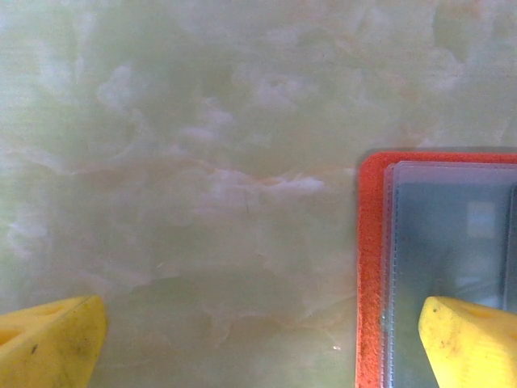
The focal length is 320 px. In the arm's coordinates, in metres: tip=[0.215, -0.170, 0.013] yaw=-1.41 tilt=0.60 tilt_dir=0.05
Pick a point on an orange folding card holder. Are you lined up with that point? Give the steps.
Orange folding card holder: pixel (372, 170)
Spot straight below the gripper: (261, 290)
Offset right in the picture ≈ 0.035 m
Offset up in the picture ≈ 0.038 m
Picture right, in the arm's axes = (cos(yaw), sin(yaw)) = (cos(-1.41), sin(-1.41)) = (0.160, -0.987)
Picture up, in the arm's axes = (-sin(yaw), cos(yaw)) = (0.987, 0.160)
Move = offset right * picture right + offset up * picture up = 0.035 * (0.160, -0.987) + 0.038 * (0.987, 0.160) = (0.043, -0.028) m
New position = tip + move = (0.215, -0.170) + (0.043, -0.028) = (0.258, -0.198) m
Distance to move = sqrt(0.043^2 + (-0.028)^2) = 0.051 m
Lined up (within 0.02 m)? 0.051 >= 0.02, so no
